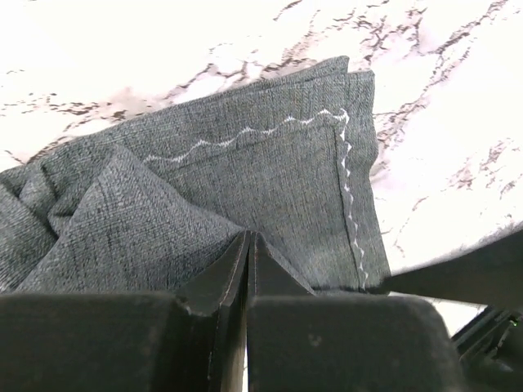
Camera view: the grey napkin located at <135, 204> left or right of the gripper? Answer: left
